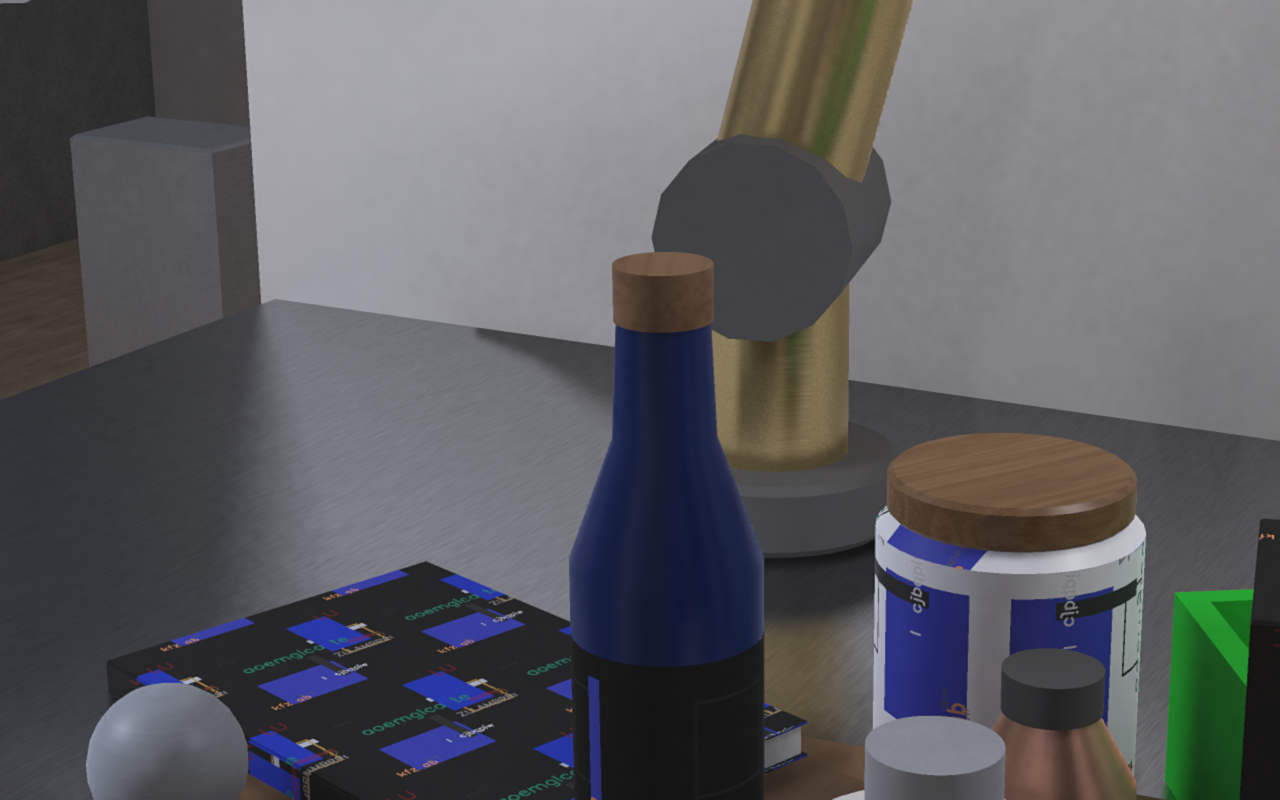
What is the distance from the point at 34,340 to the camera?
4045 mm

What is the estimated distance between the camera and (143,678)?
97.7 cm

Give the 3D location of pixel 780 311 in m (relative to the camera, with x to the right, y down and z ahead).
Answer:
(0.064, -0.040, 1.109)

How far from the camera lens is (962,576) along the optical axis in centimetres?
77.6

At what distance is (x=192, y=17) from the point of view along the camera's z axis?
480.5 centimetres

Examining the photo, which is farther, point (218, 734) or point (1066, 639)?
point (218, 734)

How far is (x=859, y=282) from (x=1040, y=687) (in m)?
0.708

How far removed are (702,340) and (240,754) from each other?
0.843ft

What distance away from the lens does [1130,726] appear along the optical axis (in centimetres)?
81.1

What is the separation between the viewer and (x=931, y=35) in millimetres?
1332

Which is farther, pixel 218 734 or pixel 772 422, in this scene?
pixel 772 422

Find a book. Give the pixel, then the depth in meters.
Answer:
[398,692], 0.960 meters

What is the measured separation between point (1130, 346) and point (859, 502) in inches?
10.09

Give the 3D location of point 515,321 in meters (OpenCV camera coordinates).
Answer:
(-0.077, -0.049, 1.521)

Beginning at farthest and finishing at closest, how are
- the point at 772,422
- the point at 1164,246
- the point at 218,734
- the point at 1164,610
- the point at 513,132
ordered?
the point at 513,132, the point at 1164,246, the point at 772,422, the point at 1164,610, the point at 218,734

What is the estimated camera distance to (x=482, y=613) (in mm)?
1038

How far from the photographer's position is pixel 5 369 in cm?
388.2

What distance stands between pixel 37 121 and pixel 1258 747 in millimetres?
4313

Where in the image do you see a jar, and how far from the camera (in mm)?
(1005, 574), 771 mm
